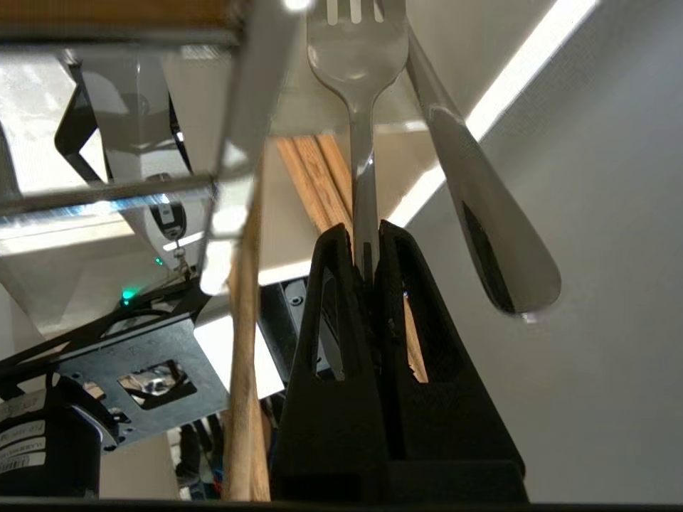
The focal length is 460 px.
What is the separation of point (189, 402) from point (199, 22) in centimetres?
43.4

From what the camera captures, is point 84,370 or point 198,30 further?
point 84,370

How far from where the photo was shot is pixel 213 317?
390 mm

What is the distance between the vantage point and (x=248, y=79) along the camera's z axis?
88 millimetres

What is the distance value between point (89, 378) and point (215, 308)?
12.8cm

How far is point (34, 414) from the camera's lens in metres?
0.369

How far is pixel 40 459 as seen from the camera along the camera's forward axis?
350 mm

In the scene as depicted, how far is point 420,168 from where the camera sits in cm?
17.2

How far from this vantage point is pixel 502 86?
127 millimetres

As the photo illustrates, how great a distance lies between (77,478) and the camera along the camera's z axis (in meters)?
0.358

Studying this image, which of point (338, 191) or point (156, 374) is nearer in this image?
point (338, 191)

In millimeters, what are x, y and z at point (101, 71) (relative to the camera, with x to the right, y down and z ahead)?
(-248, -191, 468)

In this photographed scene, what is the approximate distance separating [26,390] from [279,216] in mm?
334

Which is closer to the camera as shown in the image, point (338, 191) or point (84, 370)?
point (338, 191)

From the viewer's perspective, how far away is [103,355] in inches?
14.90

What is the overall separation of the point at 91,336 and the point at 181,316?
0.079 meters

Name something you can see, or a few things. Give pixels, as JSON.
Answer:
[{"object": "silver fork", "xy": [358, 63]}]

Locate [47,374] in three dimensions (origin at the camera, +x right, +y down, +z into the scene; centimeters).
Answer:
(-24.7, 10.0, 37.5)
